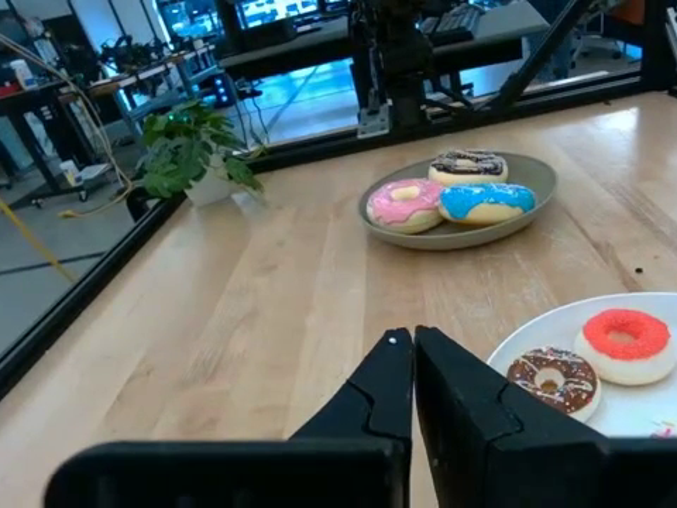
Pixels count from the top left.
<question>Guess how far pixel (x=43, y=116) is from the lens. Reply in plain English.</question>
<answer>I'd estimate 355.8 centimeters.</answer>
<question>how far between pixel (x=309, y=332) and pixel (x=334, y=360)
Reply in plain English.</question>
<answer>I'd say 4.3 centimeters.</answer>
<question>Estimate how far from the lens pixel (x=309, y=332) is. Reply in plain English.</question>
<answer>It's 35.6 centimeters away.</answer>
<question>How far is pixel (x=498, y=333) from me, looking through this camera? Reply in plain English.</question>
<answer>Roughly 30.2 centimeters.</answer>
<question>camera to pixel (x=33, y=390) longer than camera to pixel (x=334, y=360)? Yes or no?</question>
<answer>yes</answer>
